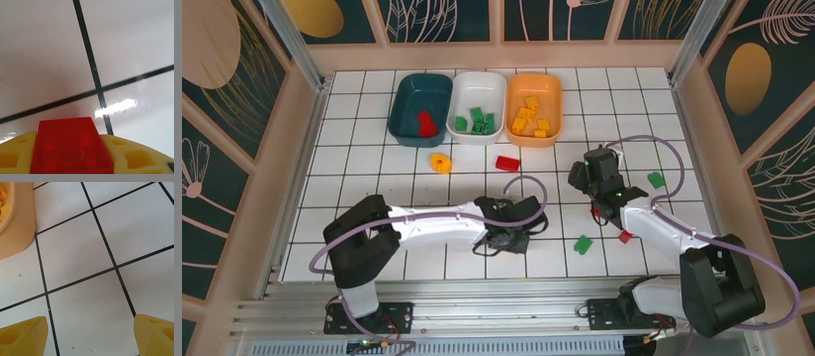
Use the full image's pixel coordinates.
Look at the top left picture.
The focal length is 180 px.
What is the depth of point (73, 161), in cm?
6.8
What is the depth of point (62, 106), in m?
0.117
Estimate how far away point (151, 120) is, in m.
0.126
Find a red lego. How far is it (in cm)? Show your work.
Position in the image: (68, 151)
Endpoints: (33, 151), (108, 151)
Size in pixels = 108 - 33 = 75 px
True size ≈ 3.0 cm
Depth = focal length · true size / size in pixels = 180 · 3.0 / 75 = 7.2 cm
